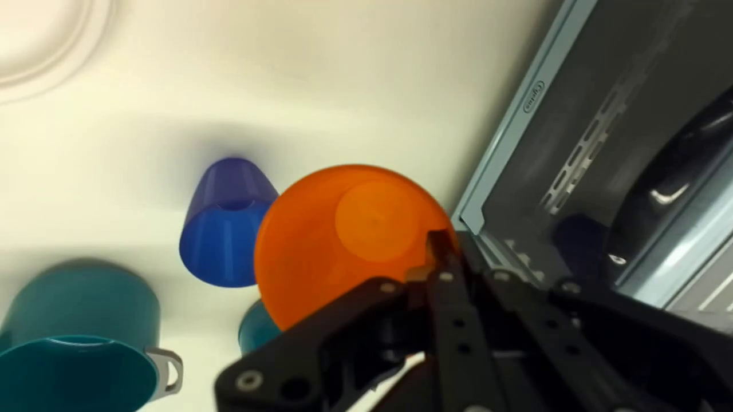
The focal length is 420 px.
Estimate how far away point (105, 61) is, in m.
0.270
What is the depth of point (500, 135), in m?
0.363
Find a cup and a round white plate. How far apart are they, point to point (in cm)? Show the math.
Cup: pixel (235, 195), depth ≈ 27.4 cm
Round white plate: pixel (52, 29), depth ≈ 25.0 cm
Difference in the image plane ≈ 14.0 cm
Depth difference = 27.4 - 25.0 = 2.4 cm
Distance = √(difference in the image plane² + depth difference²) = √(14.0² + 2.4²) = 14.2 cm
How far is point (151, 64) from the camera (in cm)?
28.0
